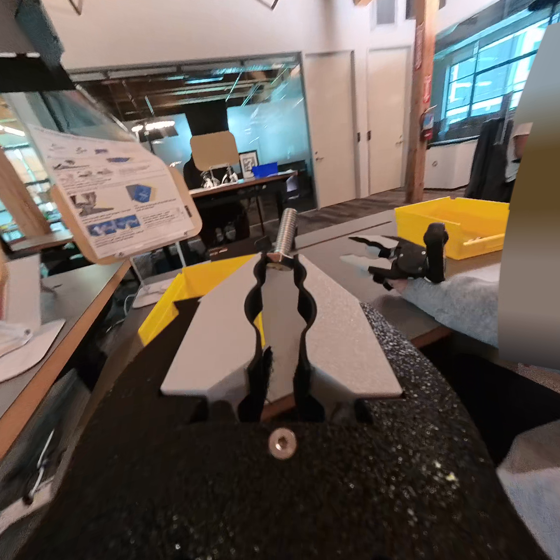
farther from viewpoint the silver bolt at (285, 230) vs the grey sleeve at (454, 300) = the grey sleeve
the yellow bin at (194, 281) z distance from camera = 656 millimeters
Euclidean the surface at (300, 130)–the stand at (118, 194) = 4279 millimeters
